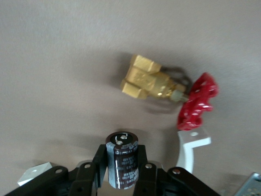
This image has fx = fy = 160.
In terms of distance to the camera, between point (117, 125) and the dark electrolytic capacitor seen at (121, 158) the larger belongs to point (117, 125).
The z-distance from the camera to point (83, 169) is 11.4 centimeters.
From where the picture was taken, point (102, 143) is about 17.7 centimeters away.
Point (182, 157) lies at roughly 16.5 centimeters from the camera.
